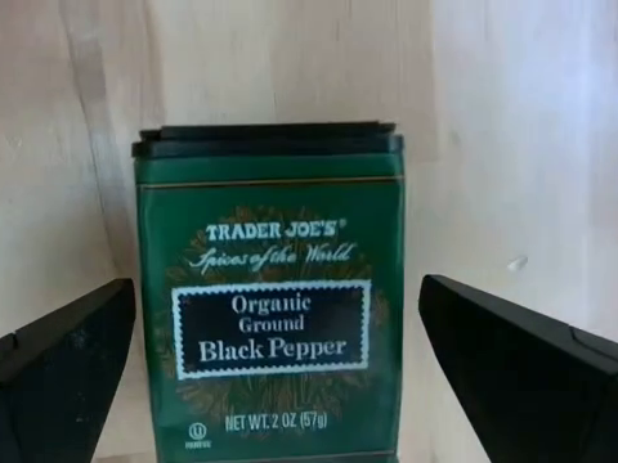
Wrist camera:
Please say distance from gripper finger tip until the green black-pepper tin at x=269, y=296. 0.020 meters.
